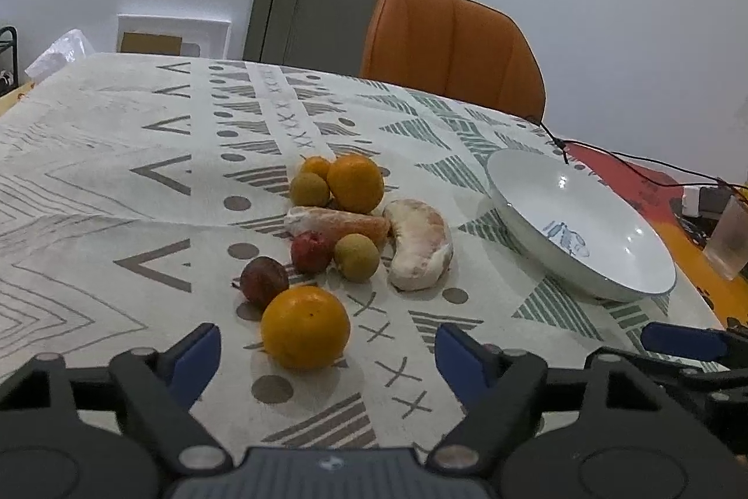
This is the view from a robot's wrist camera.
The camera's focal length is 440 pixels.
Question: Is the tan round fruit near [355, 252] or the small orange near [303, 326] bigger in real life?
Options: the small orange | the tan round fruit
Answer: the small orange

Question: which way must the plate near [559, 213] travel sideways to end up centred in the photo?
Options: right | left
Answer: left

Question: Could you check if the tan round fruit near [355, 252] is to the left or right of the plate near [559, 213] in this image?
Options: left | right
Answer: left

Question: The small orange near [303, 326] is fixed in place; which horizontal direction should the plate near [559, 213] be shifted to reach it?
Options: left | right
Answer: left

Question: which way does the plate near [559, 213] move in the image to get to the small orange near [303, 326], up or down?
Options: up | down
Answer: down

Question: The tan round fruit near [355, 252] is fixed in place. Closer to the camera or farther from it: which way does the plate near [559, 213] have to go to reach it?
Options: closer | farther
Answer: closer

